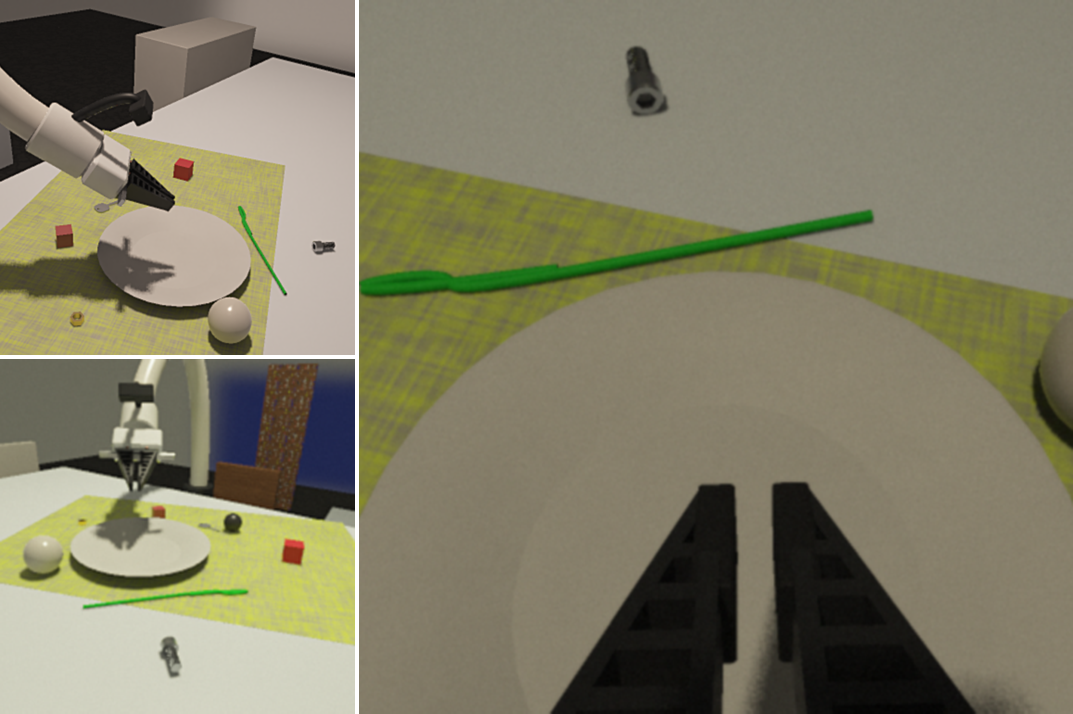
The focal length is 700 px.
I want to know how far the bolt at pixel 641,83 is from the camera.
347 millimeters
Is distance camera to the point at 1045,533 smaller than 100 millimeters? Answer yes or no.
no
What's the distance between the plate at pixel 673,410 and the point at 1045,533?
137 millimeters
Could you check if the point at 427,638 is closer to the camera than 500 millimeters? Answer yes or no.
yes
